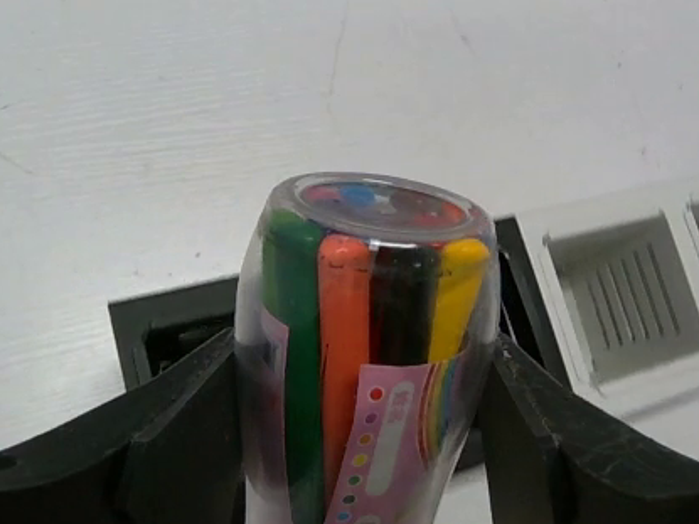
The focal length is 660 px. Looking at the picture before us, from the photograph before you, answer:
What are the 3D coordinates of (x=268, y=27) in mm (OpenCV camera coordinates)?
(-56, -164, 468)

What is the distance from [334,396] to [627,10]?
548mm

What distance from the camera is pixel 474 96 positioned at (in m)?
0.491

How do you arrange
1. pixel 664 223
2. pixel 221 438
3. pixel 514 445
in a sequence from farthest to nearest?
1. pixel 664 223
2. pixel 221 438
3. pixel 514 445

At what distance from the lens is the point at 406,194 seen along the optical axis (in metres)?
0.144

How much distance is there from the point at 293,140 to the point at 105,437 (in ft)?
1.235

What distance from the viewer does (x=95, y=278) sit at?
1.298 feet

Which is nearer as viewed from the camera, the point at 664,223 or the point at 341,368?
the point at 341,368

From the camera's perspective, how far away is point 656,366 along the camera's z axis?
316mm

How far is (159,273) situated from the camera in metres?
0.405

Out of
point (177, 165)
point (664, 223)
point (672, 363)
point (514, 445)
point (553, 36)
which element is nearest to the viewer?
point (514, 445)

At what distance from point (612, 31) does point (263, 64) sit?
29.4 cm

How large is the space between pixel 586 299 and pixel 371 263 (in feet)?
1.142

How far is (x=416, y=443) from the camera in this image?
0.123 m

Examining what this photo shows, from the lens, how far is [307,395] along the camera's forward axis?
0.392 feet

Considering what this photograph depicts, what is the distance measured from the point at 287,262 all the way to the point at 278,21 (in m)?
0.398

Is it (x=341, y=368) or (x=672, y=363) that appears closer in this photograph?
(x=341, y=368)

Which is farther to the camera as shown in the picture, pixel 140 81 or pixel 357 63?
pixel 357 63

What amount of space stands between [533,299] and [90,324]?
0.817ft

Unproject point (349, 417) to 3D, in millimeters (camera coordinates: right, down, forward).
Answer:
(0, 28, 119)

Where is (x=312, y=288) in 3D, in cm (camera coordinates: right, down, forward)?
(-0.6, 0.5, 11.2)

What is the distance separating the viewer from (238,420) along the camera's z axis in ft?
0.446

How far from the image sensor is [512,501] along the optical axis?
106 mm
